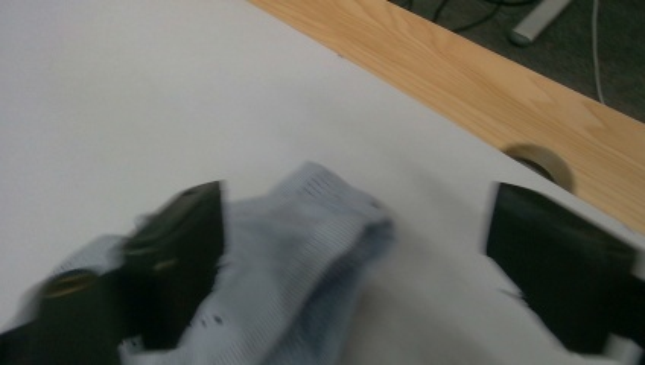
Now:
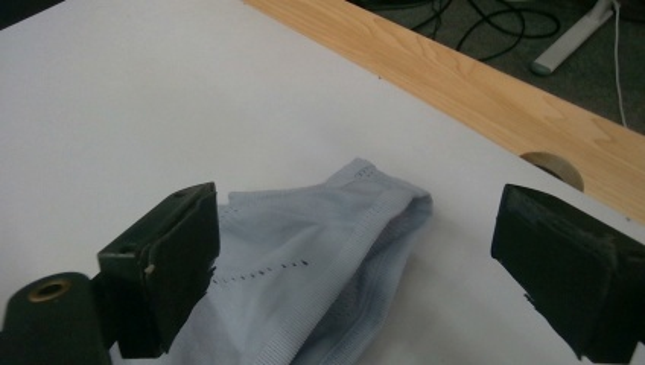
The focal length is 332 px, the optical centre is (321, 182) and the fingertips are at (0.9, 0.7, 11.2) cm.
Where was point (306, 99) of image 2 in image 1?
[253, 85]
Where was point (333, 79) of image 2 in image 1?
[286, 59]
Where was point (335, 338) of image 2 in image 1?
out of view
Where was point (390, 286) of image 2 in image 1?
[338, 329]
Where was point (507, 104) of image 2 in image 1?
[489, 85]
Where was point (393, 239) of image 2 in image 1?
[349, 269]
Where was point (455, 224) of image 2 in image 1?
[427, 240]
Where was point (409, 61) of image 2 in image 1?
[378, 35]
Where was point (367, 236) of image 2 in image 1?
[306, 279]
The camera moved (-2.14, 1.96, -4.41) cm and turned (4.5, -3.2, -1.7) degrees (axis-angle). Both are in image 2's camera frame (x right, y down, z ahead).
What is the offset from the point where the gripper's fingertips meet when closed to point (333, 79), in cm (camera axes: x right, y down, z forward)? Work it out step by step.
Same point in image 1: (286, 59)
Lens distortion: small
With the camera's turn undone = (286, 59) rotated by (-4.5, 3.2, 1.7) degrees = (308, 88)
Shift in x = 308 − 333 = -25 px
Pixels from centre = 308 − 321 = -13 px
Depth = (focal length × move right − pixels from centre × move ahead) / shift = (332 × (-2.14) − (-13) × (-4.41)) / (-25) = (-710.48 − 57.33) / (-25) = -767.81 / (-25) = 30.7 cm
Right of the camera = (x − centre x) × depth / focal length = (333 − 321) × 30.7 / 332 = 1.1 cm
Down from the camera = (y − centre y) × depth / focal length = (79 − 182) × 30.7 / 332 = -9.5 cm
From the fingertips = (right, down, depth) − fingertips = (1.1, -9.5, 30.7) − (0.9, 0.7, 11.2) = (0.2, -10.2, 19.5) cm
Between the fingers? no
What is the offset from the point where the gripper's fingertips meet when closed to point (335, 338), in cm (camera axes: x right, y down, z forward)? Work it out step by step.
Same point in image 1: out of view, so can't triangulate
Estimated depth ≈ 17.2 cm
Right of the camera = (x − centre x) × depth / focal length = (335 − 321) × 17.2 / 332 = 0.7 cm
Down from the camera = (y − centre y) × depth / focal length = (338 − 182) × 17.2 / 332 = 8.1 cm
From the fingertips = (right, down, depth) − fingertips = (0.7, 8.1, 17.2) − (0.9, 0.7, 11.2) = (-0.2, 7.4, 6.0) cm
Between the fingers? no
